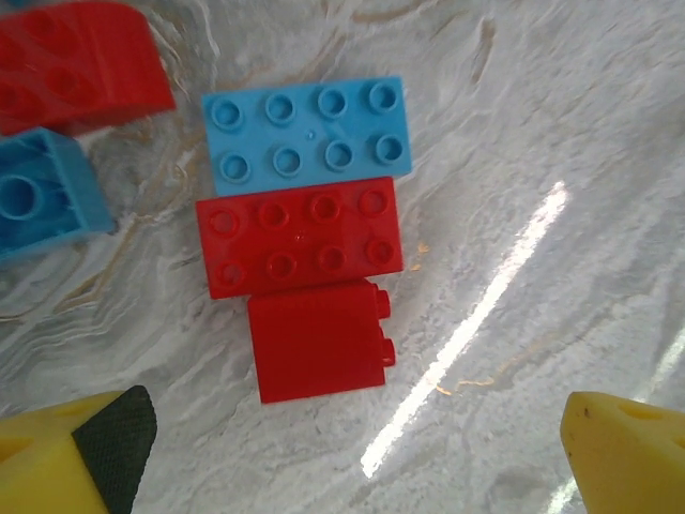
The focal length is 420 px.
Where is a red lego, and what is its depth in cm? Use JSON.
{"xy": [301, 238], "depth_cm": 13.5}
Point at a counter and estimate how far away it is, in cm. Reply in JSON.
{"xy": [557, 130], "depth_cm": 16.2}
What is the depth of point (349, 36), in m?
0.150
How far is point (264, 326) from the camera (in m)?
0.126
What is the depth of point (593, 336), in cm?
17.1
